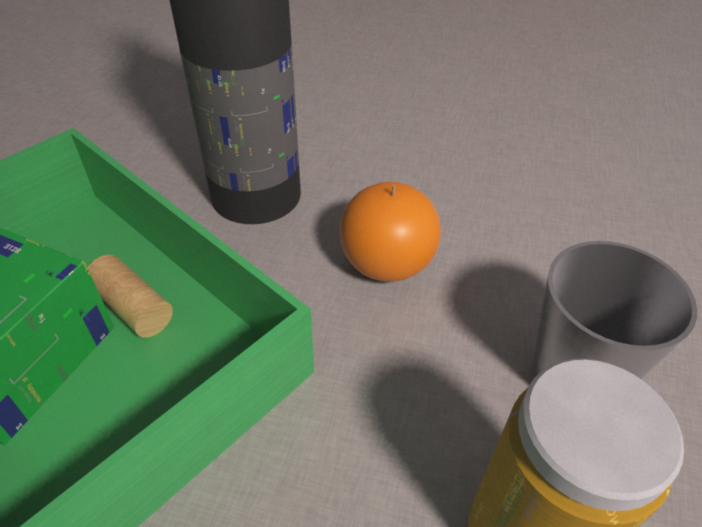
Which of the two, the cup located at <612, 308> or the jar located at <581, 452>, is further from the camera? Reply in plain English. My answer is the cup.
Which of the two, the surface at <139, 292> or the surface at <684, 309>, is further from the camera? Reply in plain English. My answer is the surface at <139, 292>.
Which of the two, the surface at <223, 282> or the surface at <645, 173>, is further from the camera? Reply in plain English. My answer is the surface at <645, 173>.
